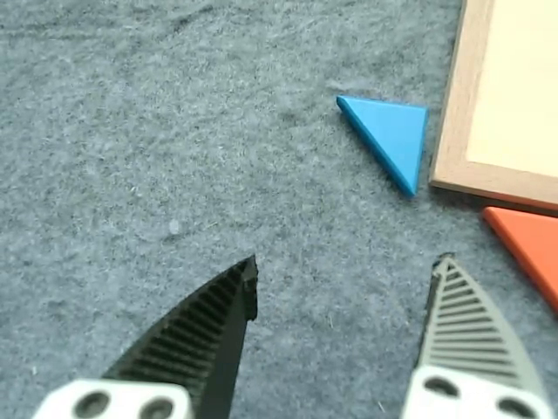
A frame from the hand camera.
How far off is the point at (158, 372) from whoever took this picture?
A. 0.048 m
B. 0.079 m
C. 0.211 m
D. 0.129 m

B

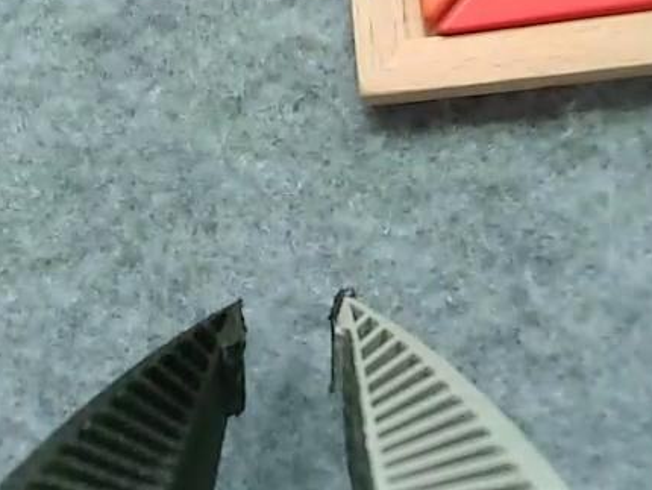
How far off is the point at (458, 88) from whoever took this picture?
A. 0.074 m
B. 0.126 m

B

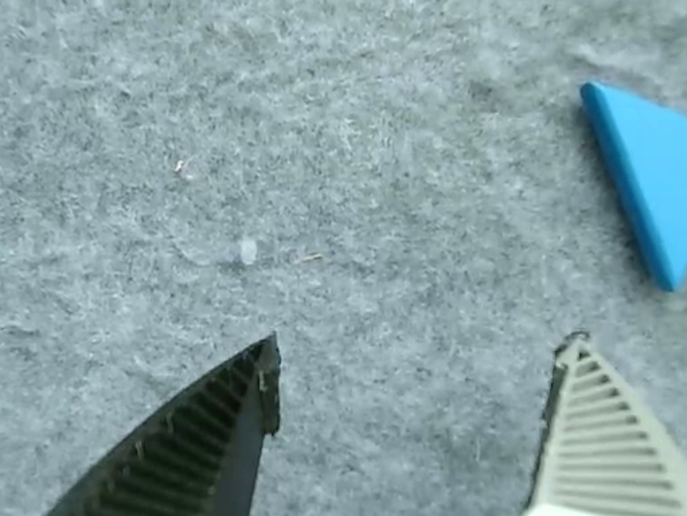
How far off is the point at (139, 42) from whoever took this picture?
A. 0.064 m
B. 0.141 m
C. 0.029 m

B

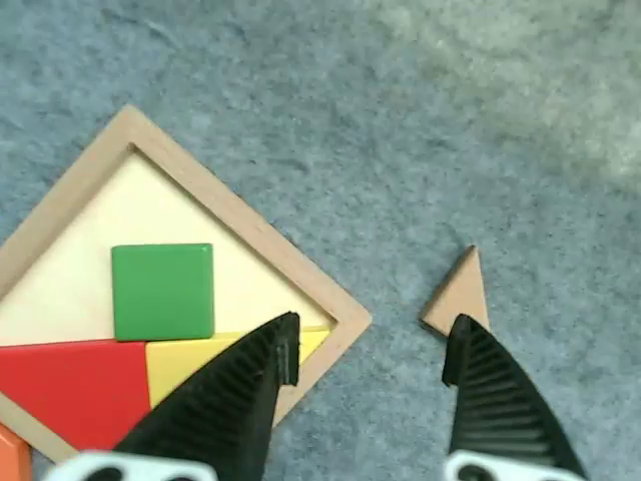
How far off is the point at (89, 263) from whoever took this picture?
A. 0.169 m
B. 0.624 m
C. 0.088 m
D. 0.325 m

A

